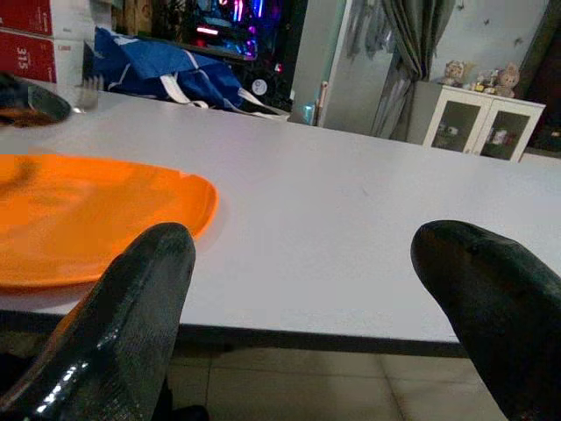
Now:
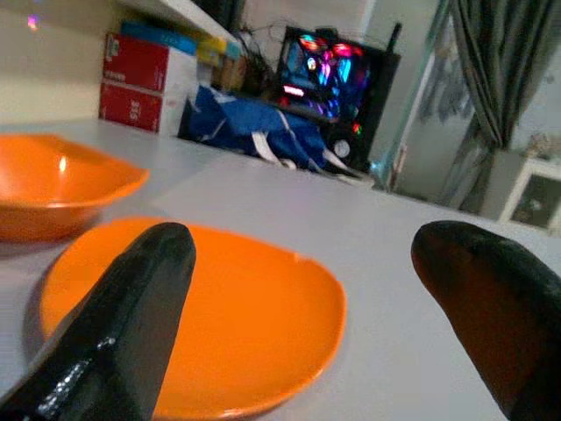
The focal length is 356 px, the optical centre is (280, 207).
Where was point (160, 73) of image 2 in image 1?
[44, 13]
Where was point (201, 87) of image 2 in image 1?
[97, 28]
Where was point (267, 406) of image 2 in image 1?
hidden
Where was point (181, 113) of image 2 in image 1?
[81, 60]
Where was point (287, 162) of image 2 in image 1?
[199, 103]
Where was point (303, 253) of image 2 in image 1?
[193, 174]
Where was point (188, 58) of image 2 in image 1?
out of view
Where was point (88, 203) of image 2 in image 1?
out of view
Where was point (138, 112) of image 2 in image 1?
[27, 60]
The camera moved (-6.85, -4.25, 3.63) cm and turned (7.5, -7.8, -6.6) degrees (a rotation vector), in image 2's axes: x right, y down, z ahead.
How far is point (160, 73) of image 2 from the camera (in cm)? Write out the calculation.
In image 1: (44, 13)
Lens distortion: small
With the camera's turn undone = (44, 13) rotated by (-7.5, 7.8, 6.6) degrees = (137, 61)
Shift in x = 137 - 160 = -23 px
Pixels from centre = 137 - 280 = -143 px
Depth = (focal length * move right - pixels from centre * move ahead) / shift = (356 * (-6.85) - (-143) * 3.63) / (-23) = (-2438.6 - (-519.09)) / (-23) = -1919.51 / (-23) = 83.5 cm
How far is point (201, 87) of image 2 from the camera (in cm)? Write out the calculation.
In image 1: (97, 28)
Lens distortion: small
With the camera's turn undone = (97, 28) rotated by (-7.5, 7.8, 6.6) degrees = (179, 76)
Shift in x = 179 - 201 = -22 px
Pixels from centre = 179 - 280 = -101 px
Depth = (focal length * move right - pixels from centre * move ahead) / shift = (356 * (-6.85) - (-101) * 3.63) / (-22) = (-2438.6 - (-366.63)) / (-22) = -2071.97 / (-22) = 94.2 cm
